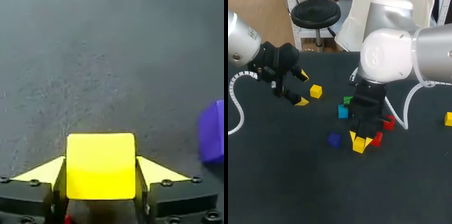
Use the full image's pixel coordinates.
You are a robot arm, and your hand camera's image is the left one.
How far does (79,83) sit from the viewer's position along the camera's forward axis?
147 mm

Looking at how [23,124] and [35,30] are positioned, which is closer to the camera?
[23,124]

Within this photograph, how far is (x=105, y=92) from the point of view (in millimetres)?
145

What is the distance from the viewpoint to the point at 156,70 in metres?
0.15

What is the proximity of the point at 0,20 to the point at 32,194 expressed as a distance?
149 mm

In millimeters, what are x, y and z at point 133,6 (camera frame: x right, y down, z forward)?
(17, -81, 166)

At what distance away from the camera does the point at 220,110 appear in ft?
0.36

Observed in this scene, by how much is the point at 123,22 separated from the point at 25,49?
0.241 ft

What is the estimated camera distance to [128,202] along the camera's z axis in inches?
4.95

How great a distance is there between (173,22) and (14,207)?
0.16 m

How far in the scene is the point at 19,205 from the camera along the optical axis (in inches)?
2.60

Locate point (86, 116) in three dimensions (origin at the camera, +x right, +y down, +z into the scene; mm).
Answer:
(-15, 3, 141)

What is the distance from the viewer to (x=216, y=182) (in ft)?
0.42

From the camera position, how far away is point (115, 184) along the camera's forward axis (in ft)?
0.32

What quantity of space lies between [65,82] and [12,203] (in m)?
0.10

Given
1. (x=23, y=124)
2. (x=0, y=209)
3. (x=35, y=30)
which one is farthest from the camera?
(x=35, y=30)

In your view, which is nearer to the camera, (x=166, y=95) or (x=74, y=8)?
(x=166, y=95)
